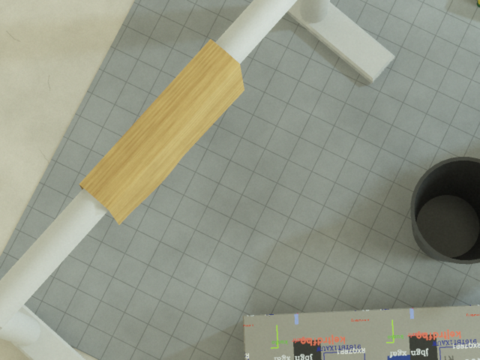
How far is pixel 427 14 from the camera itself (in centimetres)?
120.3

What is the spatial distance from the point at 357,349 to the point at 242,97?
0.245 meters

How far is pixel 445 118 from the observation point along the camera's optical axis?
46.71 inches

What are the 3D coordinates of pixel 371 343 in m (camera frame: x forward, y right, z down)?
(1.099, 0.105, 0.131)

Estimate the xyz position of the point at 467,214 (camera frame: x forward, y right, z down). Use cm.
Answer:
(116.8, 19.4, 2.9)

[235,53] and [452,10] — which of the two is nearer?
[235,53]

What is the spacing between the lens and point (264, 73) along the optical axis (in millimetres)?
1194

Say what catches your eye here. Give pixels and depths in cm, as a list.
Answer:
- cup [448,211]: 116.9 cm

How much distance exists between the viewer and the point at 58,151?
1.183 meters

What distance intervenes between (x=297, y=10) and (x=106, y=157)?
0.281 metres

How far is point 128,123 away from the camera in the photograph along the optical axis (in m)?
1.187

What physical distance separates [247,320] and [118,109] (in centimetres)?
22.3

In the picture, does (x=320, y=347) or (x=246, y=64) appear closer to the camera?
(x=320, y=347)

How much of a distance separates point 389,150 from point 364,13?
0.407ft

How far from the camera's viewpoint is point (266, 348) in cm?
109.9

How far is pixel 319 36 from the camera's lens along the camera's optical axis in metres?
1.189

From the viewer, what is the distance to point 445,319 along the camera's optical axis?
1.102m
